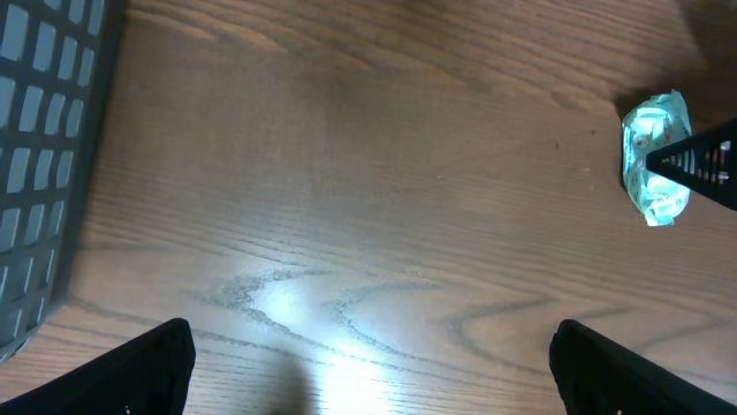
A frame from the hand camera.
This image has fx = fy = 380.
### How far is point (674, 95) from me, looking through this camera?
approximately 32.7 cm

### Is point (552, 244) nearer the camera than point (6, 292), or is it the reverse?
point (6, 292)

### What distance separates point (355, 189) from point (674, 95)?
approximately 29.4 cm

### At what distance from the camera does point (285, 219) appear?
approximately 32.8 cm

